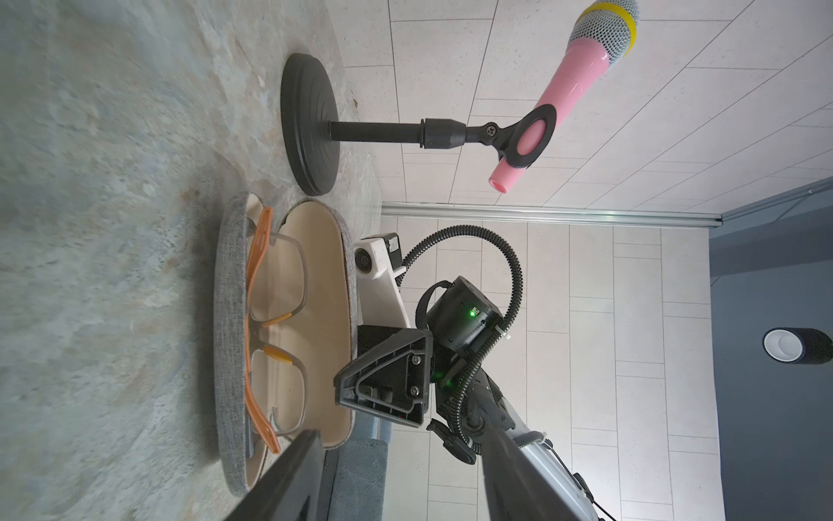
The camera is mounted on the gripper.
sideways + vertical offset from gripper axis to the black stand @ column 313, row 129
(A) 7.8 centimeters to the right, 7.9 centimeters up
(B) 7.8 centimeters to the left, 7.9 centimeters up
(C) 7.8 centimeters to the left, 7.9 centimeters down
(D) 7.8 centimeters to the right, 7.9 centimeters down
B
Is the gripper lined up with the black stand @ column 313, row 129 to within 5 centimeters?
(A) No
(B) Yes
A
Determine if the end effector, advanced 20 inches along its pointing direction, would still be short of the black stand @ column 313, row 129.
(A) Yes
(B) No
B
